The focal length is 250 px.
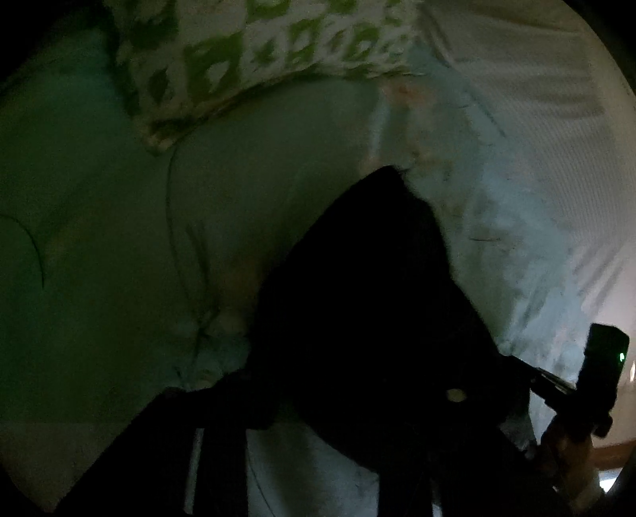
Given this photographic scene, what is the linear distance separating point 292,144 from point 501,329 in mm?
330

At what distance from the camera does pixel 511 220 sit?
290 millimetres

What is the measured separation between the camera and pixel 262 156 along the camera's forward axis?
16.5cm

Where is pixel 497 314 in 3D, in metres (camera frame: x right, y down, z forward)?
(0.238, 0.063, 0.249)

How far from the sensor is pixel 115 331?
0.11 m

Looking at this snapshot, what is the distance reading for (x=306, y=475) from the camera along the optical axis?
12.8 centimetres

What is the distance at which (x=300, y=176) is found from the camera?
175mm

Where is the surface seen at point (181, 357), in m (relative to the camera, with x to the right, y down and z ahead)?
(-0.076, 0.053, 0.119)

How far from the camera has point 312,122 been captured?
0.19m

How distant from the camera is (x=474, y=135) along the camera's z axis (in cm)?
28.3

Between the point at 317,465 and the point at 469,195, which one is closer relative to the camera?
the point at 317,465

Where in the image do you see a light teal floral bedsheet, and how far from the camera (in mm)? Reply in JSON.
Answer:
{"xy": [198, 207], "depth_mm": 143}

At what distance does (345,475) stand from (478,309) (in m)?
0.22

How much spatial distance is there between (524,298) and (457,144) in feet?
0.86

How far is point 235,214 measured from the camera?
0.15 meters

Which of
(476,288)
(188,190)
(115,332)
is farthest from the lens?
(476,288)

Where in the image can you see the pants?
(366, 286)

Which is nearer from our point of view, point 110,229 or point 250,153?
point 110,229

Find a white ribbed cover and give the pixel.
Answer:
(536,99)

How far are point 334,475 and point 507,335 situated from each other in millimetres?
286
